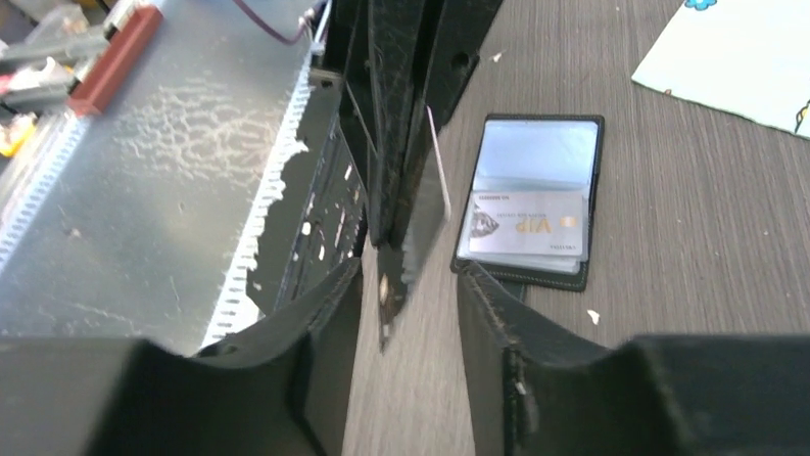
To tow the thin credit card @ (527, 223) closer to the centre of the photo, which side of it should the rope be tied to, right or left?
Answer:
left
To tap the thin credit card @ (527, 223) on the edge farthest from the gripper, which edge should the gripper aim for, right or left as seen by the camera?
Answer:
right
